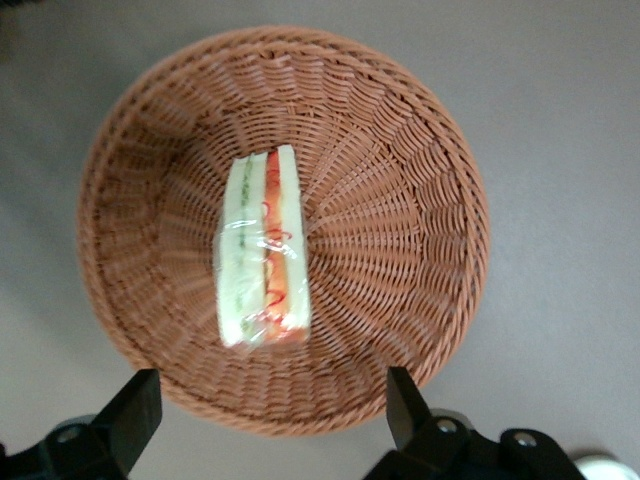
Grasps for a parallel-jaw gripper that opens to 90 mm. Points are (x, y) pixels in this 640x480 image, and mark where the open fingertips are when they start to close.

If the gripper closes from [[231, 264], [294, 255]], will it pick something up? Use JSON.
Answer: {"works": false, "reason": "too_narrow"}

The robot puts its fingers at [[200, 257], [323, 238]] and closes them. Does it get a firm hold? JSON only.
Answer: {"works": true}

